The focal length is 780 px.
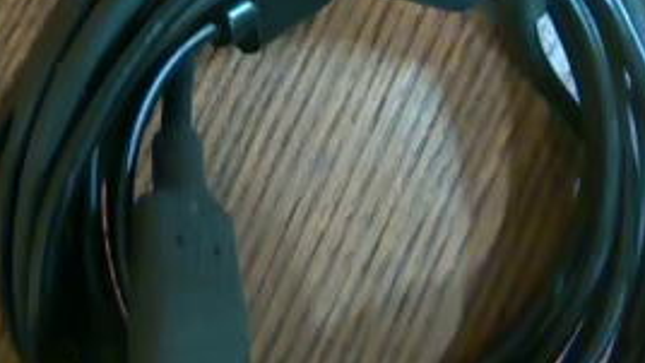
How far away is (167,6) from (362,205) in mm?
50

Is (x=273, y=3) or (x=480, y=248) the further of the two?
(x=480, y=248)

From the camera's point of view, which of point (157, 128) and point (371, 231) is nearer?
point (157, 128)

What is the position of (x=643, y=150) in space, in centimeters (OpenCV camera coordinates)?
(4.7, -0.5, 13.0)

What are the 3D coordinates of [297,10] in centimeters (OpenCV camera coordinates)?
(-0.4, -2.3, 10.7)

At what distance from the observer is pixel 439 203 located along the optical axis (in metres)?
0.13

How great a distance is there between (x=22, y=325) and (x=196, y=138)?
0.03 m

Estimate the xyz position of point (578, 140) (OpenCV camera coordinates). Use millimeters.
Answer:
(42, -7, 144)

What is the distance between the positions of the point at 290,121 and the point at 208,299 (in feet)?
0.16

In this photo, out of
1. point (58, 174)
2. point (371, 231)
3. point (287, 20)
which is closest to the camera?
point (58, 174)

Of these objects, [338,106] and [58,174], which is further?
[338,106]

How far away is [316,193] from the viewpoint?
0.12 meters

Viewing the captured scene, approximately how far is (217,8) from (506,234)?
0.07 metres

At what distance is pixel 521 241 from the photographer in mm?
139

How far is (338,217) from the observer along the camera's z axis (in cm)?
12.6

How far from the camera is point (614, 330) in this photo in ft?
0.42

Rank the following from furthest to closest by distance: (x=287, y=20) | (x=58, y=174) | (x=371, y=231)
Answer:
(x=371, y=231)
(x=287, y=20)
(x=58, y=174)

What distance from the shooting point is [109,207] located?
3.60 inches

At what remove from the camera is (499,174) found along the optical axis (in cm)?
13.8

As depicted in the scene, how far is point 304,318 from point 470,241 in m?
0.03

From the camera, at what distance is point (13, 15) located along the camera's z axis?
107mm

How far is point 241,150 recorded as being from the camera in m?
0.12

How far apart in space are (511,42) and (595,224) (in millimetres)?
32
